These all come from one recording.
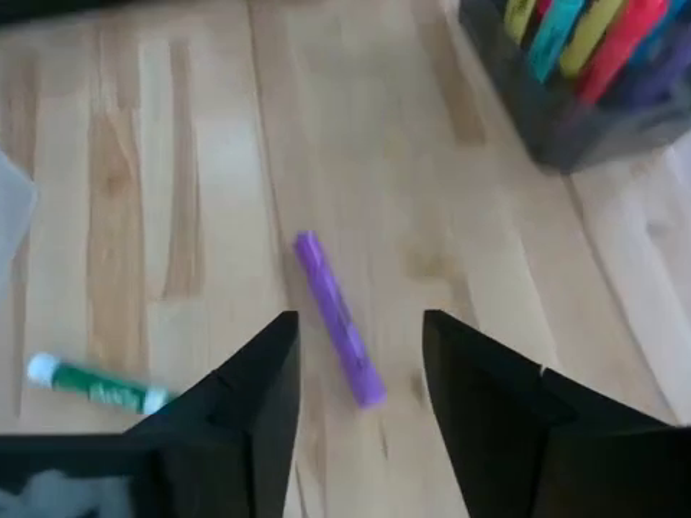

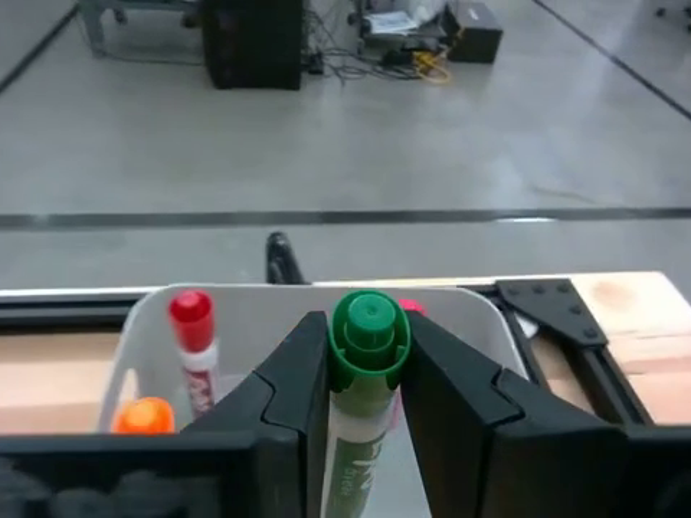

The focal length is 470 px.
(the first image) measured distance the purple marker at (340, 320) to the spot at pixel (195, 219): 13.2 cm
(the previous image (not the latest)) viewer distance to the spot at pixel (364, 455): 28.5 cm
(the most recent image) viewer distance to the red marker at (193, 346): 19.6 cm
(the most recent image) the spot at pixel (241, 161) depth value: 197.2 cm
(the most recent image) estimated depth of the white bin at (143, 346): 23.5 cm
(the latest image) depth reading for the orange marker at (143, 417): 15.1 cm
